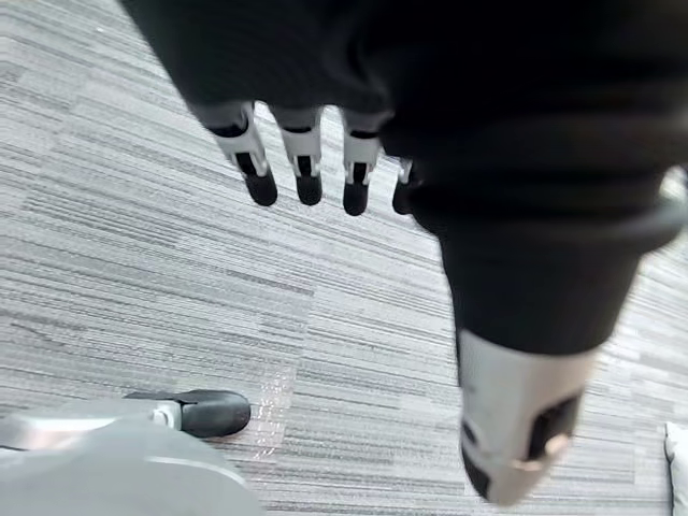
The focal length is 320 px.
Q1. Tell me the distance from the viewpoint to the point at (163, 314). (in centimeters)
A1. 51.7 cm

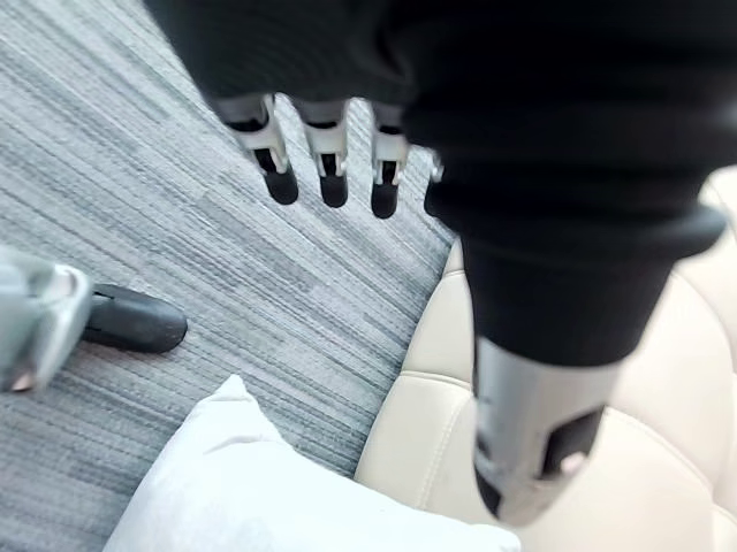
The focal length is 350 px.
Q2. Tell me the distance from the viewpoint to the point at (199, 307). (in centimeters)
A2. 44.6 cm

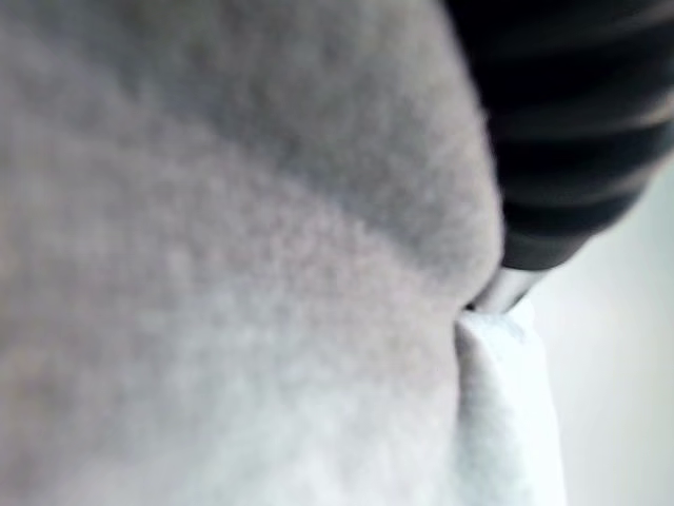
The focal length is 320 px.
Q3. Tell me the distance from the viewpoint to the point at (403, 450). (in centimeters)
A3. 8.0 cm

